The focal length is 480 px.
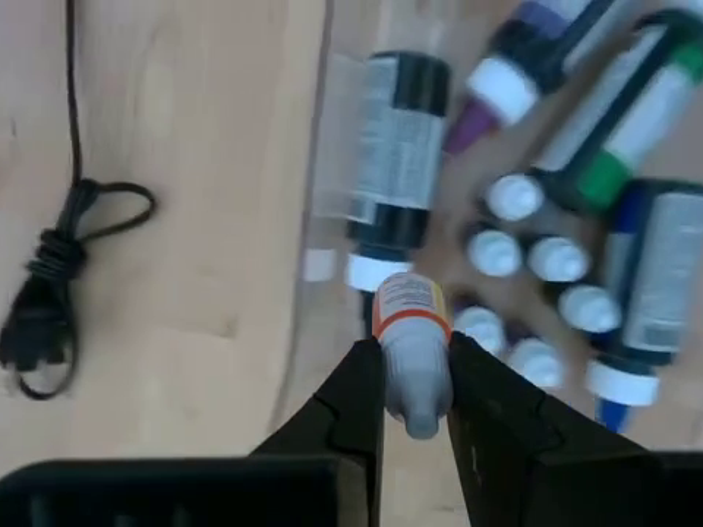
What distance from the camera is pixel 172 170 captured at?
22.5 cm

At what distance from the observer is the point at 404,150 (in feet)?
0.60

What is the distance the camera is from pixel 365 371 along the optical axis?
85 mm

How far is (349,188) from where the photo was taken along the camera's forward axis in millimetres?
219

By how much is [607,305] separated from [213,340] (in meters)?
0.18

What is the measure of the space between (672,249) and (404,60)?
0.420 feet

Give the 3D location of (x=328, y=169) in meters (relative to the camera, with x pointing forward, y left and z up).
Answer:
(0.219, 0.010, 0.043)

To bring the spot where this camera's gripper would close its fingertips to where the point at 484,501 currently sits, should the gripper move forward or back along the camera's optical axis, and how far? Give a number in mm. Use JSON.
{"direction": "back", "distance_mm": 34}

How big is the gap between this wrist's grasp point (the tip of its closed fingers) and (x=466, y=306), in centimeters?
11.8

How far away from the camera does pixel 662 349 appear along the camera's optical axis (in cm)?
19.2

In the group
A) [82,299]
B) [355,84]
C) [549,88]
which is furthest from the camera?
[82,299]

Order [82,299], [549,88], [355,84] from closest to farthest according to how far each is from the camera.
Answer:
[549,88], [355,84], [82,299]

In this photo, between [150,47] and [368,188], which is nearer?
[368,188]

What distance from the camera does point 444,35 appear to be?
20.5 centimetres

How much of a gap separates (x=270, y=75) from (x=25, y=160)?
0.12 meters

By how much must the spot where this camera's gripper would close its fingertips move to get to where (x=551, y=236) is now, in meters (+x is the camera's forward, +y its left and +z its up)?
(0.086, -0.070, 0.032)

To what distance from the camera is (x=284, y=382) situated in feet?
0.79

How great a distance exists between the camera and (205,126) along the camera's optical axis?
220mm

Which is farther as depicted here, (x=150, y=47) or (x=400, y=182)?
(x=150, y=47)

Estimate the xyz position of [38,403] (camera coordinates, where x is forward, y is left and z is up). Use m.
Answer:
(0.252, 0.165, -0.074)

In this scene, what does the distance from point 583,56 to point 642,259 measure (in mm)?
83

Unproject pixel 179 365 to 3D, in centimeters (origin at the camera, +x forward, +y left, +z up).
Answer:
(24.2, 8.7, -5.2)

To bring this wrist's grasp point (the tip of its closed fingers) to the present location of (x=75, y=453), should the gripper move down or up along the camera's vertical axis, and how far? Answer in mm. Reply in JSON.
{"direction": "down", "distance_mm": 82}

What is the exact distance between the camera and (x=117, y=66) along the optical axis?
0.717ft

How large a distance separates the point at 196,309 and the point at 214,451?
0.254 ft

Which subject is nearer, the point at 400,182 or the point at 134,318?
the point at 400,182

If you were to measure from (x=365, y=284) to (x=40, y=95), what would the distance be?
0.17 meters
